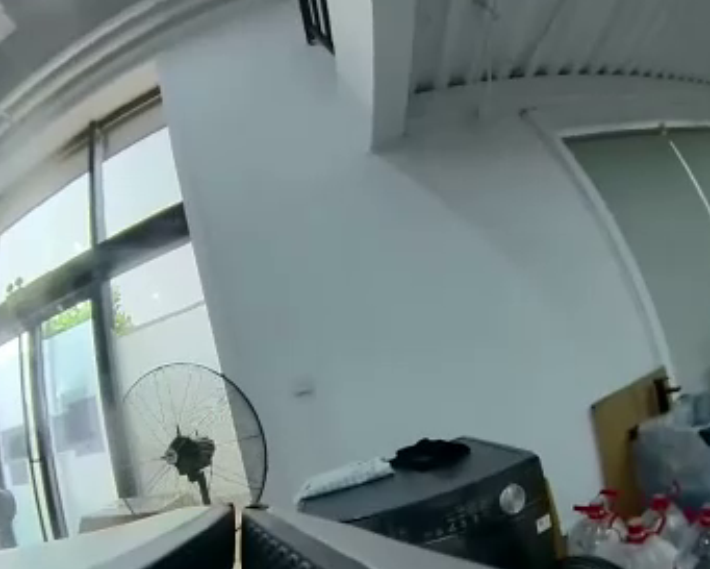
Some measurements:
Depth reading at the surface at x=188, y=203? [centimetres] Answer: About 174 cm
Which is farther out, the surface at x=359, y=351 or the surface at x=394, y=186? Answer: The surface at x=394, y=186
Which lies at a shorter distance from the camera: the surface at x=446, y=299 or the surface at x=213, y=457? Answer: The surface at x=213, y=457
